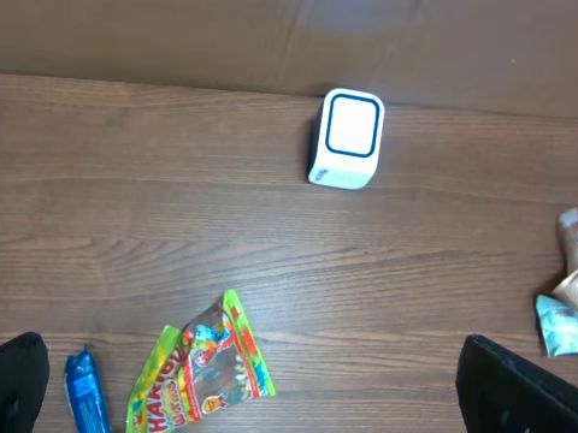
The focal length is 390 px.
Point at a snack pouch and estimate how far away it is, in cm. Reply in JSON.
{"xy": [205, 372], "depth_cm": 44.5}
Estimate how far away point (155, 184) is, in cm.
56.1
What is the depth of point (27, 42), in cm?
54.8
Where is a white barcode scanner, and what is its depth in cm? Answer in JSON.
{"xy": [349, 118], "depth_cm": 55.0}
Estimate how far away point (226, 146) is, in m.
0.598
